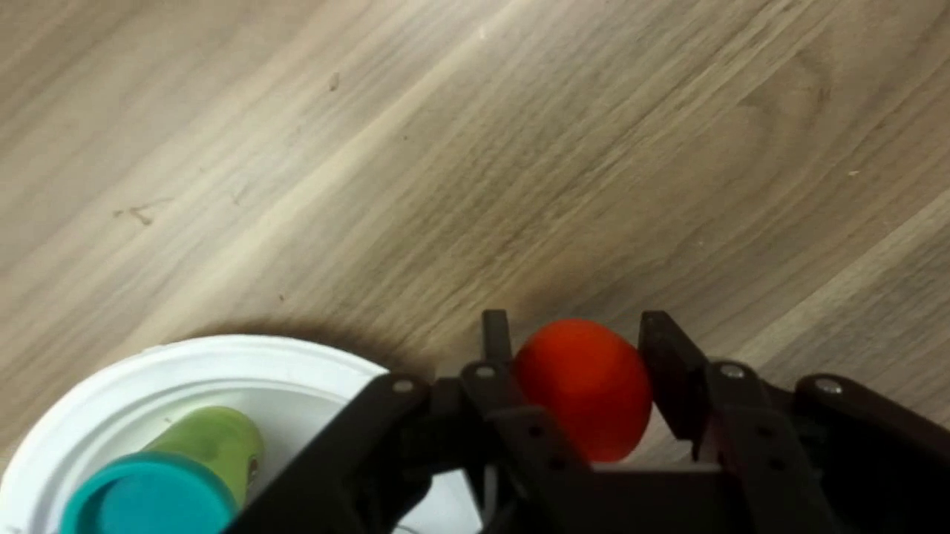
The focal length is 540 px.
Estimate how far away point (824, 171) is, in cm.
20.1
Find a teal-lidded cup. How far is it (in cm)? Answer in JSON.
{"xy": [173, 488], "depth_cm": 16.5}
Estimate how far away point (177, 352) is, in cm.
19.4
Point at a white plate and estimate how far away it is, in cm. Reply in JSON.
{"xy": [282, 379], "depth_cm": 20.8}
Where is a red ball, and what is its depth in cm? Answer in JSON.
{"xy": [579, 368], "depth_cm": 14.7}
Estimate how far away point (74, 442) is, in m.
0.20
